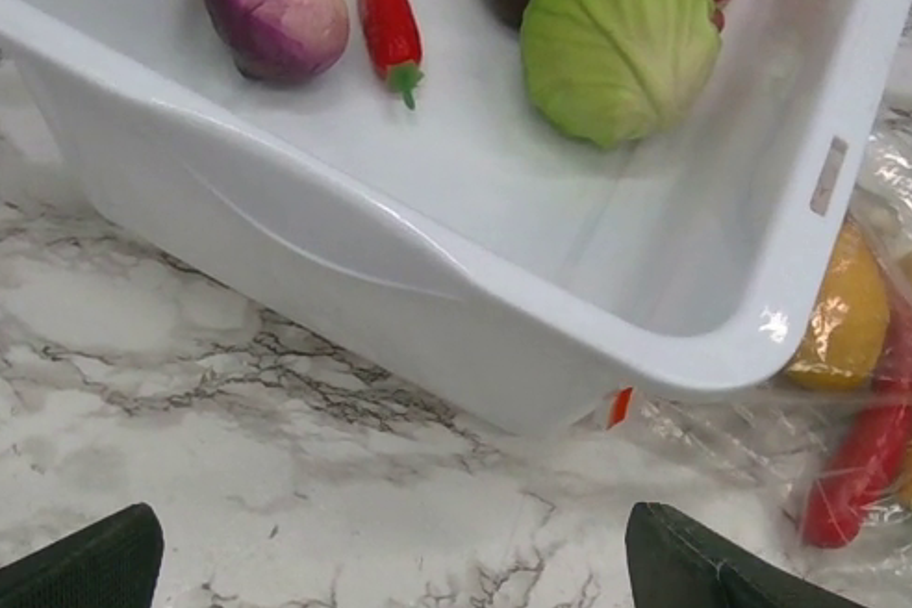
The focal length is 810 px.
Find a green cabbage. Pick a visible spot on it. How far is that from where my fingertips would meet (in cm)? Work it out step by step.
Where the fingertips would meet: at (392, 521), depth ≈ 14.9 cm
Green cabbage: at (618, 21), depth ≈ 37.4 cm
Forward = object depth - fingertip depth = 37.4 - 14.9 = 22.5 cm
Right of the fingertips ≈ 9.5 cm
Down from the fingertips ≈ -20.6 cm
Distance = √(forward² + right² + down²) = √(22.5² + 9.5² + (-20.6)²) = 32.0 cm
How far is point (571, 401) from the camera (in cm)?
30.7
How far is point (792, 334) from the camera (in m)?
0.252
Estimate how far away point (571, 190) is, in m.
0.437
